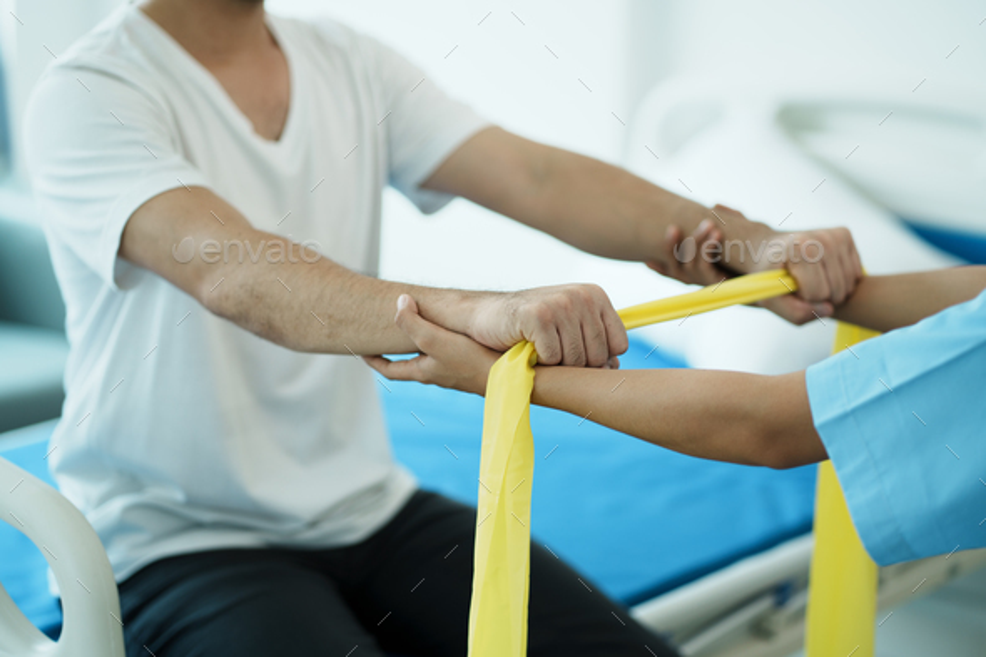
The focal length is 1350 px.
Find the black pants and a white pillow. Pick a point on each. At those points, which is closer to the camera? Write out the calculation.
Black pants: pixel (361, 597), depth ≈ 131.0 cm
White pillow: pixel (764, 193), depth ≈ 204.7 cm
Compare the depths: 131.0 < 204.7
Answer: black pants
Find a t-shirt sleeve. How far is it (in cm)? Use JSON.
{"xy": [99, 159], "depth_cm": 119.1}
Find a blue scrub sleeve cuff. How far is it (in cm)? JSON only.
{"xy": [854, 463], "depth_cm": 102.6}
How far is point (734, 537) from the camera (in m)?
1.603
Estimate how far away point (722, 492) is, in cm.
172.4
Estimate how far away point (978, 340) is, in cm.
99.5
